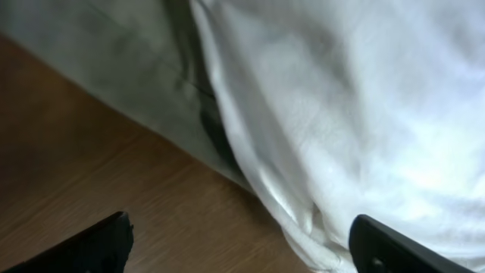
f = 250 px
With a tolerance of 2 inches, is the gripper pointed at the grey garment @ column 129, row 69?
no
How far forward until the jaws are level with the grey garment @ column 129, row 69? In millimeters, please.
49 millimeters
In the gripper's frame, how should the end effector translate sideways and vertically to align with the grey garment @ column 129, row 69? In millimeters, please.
left: 54 millimeters, then up: 51 millimeters
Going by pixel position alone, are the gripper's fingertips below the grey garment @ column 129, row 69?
yes
